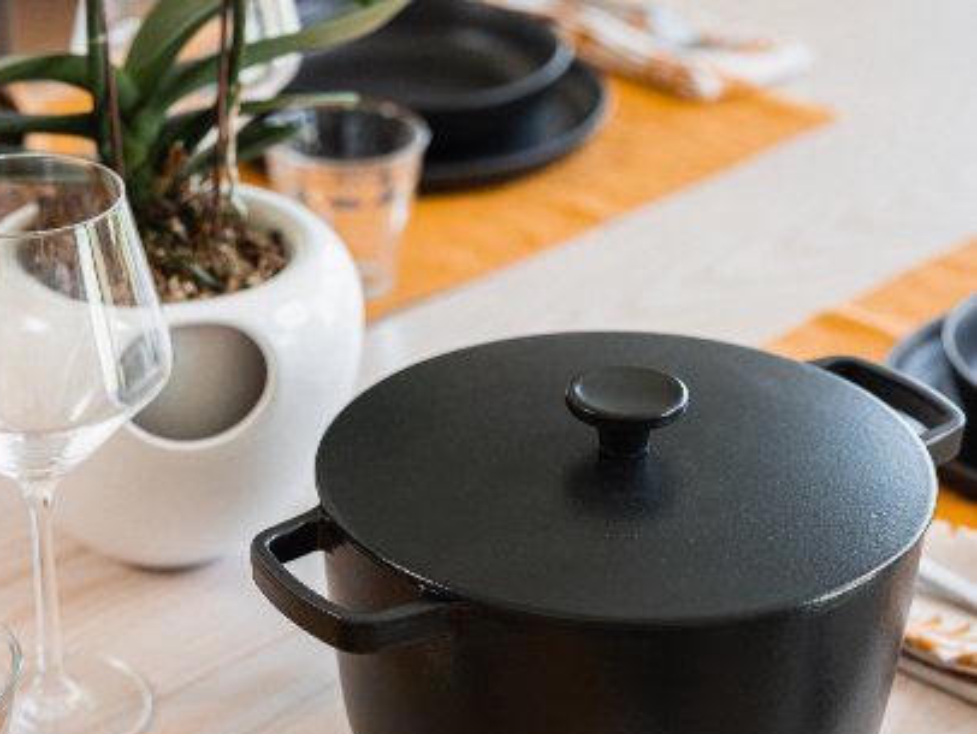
Which of these is closer to the viewer: the orange placemat @ <585, 186> or the black cooking pot @ <619, 588>? the black cooking pot
Which sits closer to the camera, the white ceramic planter or the pot lid, in this frame? the pot lid
If you measured straight from the pot lid @ <636, 501> to the black cooking pot @ <619, 588> with a ruler, what would you get in inches? 2.0 inches
Could you estimate how far the spot at <674, 585> is from the camera in inches? 33.3 inches
closest to cam between the spot at <405, 675> and the wine glass @ <34, 381>? the spot at <405, 675>
